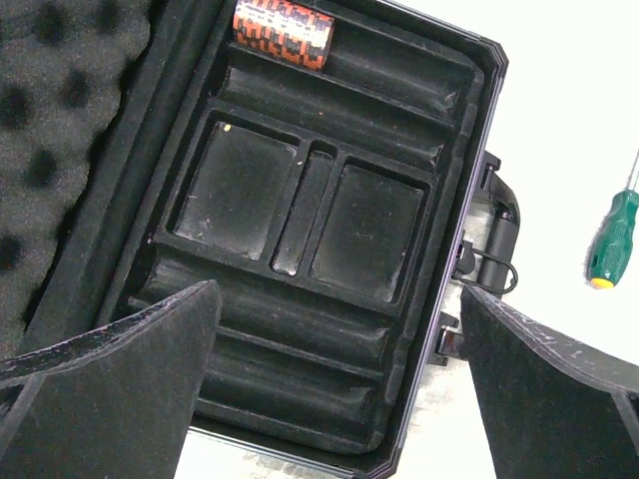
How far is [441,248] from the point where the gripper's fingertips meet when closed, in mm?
170

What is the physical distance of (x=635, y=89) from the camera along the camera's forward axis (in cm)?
37.1

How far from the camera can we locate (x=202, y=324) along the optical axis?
13.7 cm

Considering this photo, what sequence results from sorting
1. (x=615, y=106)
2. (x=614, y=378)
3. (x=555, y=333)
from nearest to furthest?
(x=614, y=378)
(x=555, y=333)
(x=615, y=106)

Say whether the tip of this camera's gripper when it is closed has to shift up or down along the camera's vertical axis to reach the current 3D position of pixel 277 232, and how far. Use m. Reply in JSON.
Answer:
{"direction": "up", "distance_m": 0.024}

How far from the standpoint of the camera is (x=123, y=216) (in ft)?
0.896

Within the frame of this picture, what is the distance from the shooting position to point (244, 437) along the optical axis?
0.268 m

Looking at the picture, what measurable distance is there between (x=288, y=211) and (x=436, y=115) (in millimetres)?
135

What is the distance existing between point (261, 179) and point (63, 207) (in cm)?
12.6

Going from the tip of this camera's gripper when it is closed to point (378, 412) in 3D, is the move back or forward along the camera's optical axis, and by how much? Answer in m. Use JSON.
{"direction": "forward", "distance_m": 0.134}

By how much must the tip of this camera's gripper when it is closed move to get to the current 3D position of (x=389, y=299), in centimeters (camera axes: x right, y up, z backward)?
(4.6, -2.7, -16.8)

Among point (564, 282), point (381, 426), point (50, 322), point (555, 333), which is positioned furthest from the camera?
point (564, 282)

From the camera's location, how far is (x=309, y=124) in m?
0.332

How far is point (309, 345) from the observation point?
30.6 cm

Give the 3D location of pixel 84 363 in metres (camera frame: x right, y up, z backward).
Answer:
(-0.042, -0.022, -0.081)

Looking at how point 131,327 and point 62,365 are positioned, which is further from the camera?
point 131,327

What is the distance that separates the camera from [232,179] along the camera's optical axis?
0.324 m

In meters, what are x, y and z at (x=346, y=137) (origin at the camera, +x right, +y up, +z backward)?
(0.022, 0.078, -0.331)

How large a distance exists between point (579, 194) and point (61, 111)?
15.18 inches

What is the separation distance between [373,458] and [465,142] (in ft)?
0.745

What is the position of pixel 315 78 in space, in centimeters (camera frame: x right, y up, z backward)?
(-0.3, 12.0, -32.1)

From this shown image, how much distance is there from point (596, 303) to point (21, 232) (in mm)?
413

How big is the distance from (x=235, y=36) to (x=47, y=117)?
0.442 ft

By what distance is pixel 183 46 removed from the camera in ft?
0.941

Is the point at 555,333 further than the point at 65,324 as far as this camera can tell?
No

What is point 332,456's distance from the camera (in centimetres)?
27.5

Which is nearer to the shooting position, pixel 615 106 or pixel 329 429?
pixel 329 429
